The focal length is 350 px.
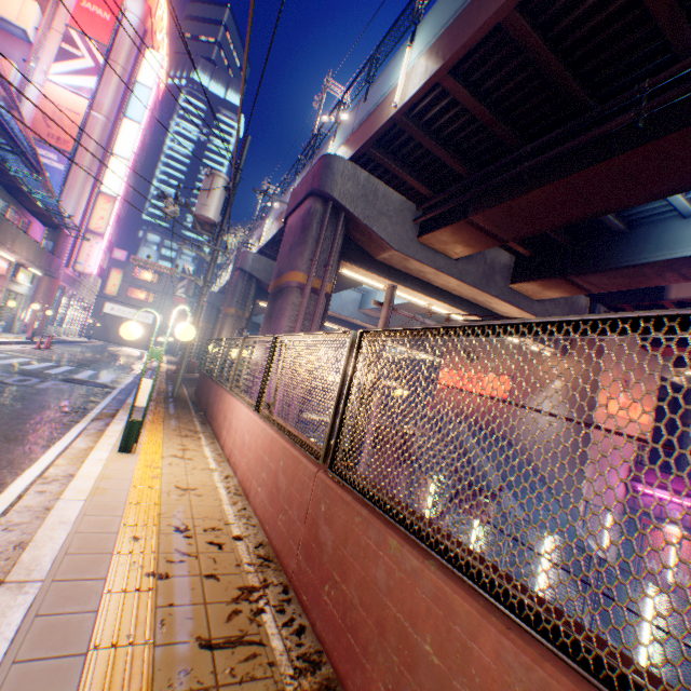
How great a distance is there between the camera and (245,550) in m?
3.39

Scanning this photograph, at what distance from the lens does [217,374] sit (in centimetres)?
947

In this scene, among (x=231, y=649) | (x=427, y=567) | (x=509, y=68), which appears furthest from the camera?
(x=509, y=68)

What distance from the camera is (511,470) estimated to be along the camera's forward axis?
18.8 metres

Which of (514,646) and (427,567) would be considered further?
(427,567)

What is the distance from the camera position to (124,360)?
81.8 ft

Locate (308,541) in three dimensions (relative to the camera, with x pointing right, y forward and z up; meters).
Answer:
(-0.31, 2.87, -1.63)

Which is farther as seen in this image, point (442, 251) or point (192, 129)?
point (192, 129)

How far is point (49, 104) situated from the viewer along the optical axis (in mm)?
25219

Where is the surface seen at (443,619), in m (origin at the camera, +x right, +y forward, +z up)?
(0.45, 1.60, -1.27)

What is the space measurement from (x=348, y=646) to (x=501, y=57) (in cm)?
1042

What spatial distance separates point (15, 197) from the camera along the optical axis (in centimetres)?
1811

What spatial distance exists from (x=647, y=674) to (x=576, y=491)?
21.0 meters

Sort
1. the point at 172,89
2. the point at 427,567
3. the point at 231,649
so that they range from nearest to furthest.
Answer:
the point at 427,567 → the point at 231,649 → the point at 172,89

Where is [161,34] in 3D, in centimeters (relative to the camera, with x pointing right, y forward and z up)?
(-1810, 3397, 3062)

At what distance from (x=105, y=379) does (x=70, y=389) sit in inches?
146

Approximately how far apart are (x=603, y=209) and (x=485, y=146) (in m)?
3.63

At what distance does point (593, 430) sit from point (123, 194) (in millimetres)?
47033

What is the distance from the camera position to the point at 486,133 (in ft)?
31.4

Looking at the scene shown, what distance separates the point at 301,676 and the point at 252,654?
342 mm

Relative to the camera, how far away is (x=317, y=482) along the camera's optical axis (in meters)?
2.98

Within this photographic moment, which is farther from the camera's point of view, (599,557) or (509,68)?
(599,557)

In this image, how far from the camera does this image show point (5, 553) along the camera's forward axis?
9.35 ft
